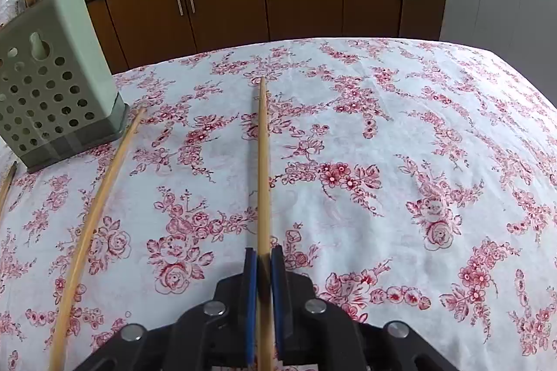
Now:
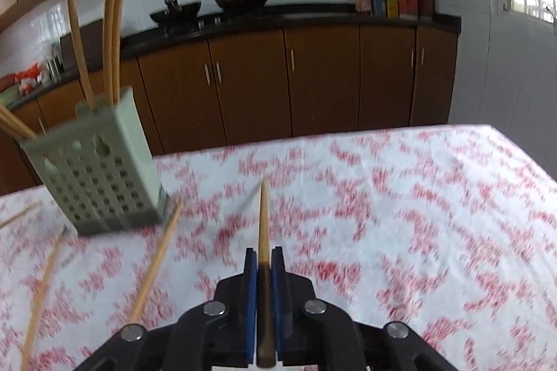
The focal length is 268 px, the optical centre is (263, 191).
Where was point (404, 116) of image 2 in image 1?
hidden
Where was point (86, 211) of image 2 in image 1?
[31, 137]
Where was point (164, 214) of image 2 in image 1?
[121, 126]
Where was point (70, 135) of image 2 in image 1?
[5, 40]
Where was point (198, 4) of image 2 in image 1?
out of view
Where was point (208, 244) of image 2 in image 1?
[173, 151]
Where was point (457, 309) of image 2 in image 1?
[500, 229]
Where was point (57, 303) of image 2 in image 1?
[3, 257]
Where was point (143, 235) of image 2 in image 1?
[96, 155]
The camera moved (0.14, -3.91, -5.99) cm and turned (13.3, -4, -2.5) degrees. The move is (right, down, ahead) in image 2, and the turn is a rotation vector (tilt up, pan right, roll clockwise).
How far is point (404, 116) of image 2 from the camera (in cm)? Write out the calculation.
In image 1: hidden, so can't triangulate
Depth ≈ 149.0 cm
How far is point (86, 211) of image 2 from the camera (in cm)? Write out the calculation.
In image 1: (31, 137)
Lens distortion: too large to triangulate
Depth ≈ 25.5 cm
